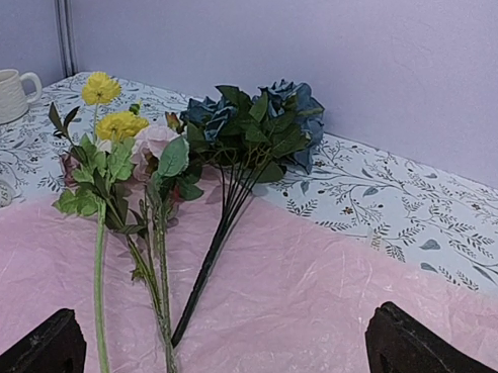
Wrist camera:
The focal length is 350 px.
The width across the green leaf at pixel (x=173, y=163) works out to 0.033 metres.
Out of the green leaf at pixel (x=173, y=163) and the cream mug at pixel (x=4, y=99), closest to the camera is the green leaf.
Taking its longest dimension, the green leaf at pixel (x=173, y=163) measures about 0.051 metres.
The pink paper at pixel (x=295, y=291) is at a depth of 0.304 metres.
